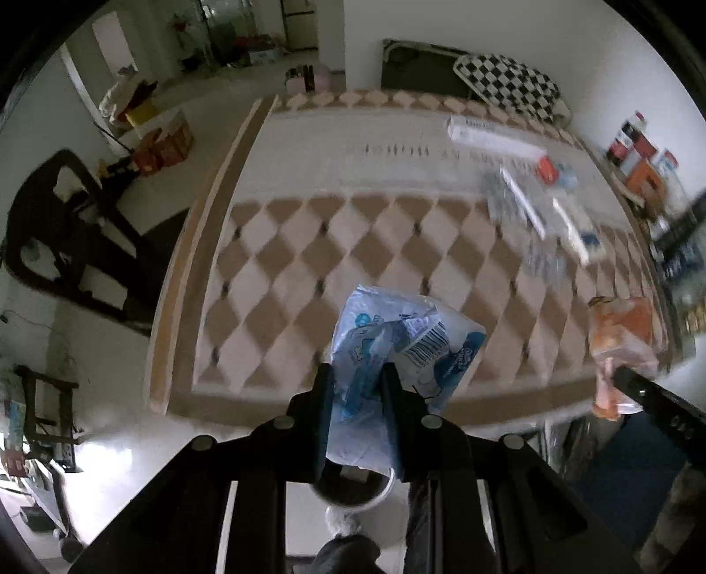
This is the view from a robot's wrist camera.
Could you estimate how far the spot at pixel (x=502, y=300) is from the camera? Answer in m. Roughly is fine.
0.32
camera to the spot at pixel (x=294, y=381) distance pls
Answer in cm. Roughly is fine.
29
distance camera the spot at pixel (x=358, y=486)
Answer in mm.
658
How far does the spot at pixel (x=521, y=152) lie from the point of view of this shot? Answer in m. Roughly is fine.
0.43
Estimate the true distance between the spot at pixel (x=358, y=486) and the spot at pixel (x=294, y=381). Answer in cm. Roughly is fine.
59
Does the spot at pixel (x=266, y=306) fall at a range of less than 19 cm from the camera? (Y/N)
N
